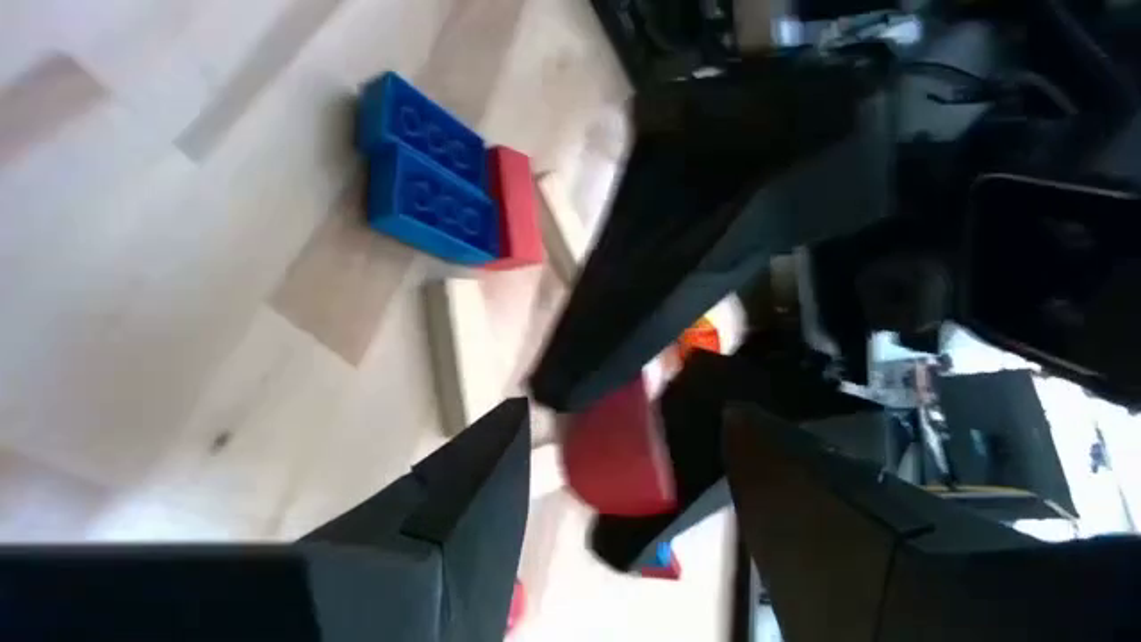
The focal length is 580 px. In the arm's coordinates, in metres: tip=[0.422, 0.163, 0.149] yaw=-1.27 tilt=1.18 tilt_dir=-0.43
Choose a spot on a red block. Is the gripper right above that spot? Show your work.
Red block: at (615, 448)
Where the gripper would land: (628, 424)
Offset right in the image ≈ 0.002 m
Offset up in the image ≈ -0.004 m
Image right, in the arm's axes = (cos(yaw), sin(yaw)) = (cos(-1.27), sin(-1.27)) = (0.296, -0.955)
Image up, in the arm's axes = (-sin(yaw), cos(yaw)) = (0.955, 0.296)
Move = offset right · image right + offset up · image up = 0.002 · (0.296, -0.955) + (-0.004) · (0.955, 0.296) = (-0.003, -0.003) m
Goal = tip + move = (0.422, 0.163) + (-0.003, -0.003) = (0.419, 0.160) m
Length of the move = √((-0.003)² + (-0.003)²) = 0.004 m
Lined up (within 0.02 m)? 0.004 < 0.02, so yes
